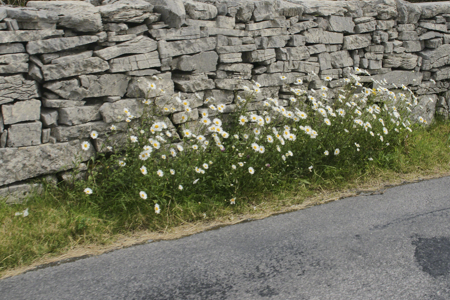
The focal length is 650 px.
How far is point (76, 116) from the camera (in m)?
3.797
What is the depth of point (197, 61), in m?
4.581
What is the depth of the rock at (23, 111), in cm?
417.4
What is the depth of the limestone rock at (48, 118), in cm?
411.5
